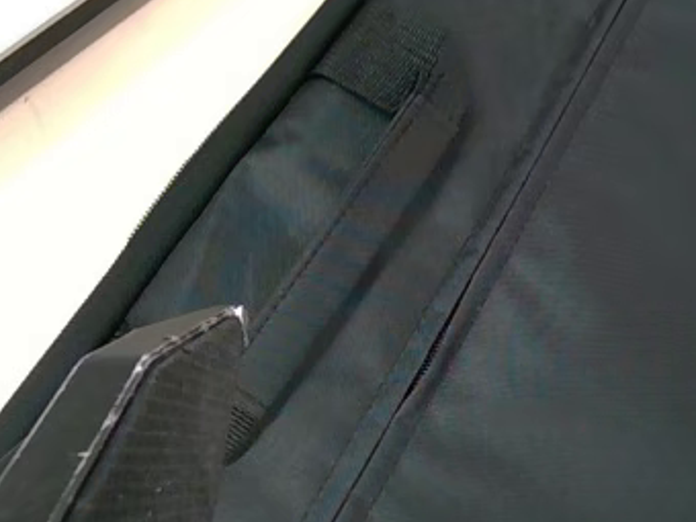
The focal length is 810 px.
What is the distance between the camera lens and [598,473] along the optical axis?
230 mm

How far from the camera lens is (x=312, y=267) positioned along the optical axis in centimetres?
24.9

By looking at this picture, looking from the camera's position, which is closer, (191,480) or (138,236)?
(191,480)

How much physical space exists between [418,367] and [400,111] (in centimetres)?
8.7

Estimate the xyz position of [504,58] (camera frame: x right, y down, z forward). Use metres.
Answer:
(0.056, -0.073, 0.284)

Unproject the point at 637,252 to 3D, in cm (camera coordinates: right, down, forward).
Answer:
(9.6, -0.3, 25.8)

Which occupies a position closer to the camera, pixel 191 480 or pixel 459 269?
pixel 191 480

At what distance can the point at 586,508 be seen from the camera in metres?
0.23

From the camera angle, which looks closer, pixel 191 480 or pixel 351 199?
pixel 191 480

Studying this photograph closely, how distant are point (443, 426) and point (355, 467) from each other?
0.03 m

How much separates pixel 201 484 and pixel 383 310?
0.15 meters

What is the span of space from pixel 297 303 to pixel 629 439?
0.11 m

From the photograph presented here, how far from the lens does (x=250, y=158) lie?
262 mm

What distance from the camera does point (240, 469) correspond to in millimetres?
231

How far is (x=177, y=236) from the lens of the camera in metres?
0.25

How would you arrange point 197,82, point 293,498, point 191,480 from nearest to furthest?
point 191,480
point 293,498
point 197,82

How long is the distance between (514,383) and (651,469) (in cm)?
4.8

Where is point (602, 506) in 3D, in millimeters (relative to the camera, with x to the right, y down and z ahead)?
(74, 71, 226)

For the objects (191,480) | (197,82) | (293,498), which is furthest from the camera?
(197,82)

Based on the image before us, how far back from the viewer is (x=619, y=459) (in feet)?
0.76

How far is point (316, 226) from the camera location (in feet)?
0.83

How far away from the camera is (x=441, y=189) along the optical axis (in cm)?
26.2

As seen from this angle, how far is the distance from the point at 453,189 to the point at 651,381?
0.09m
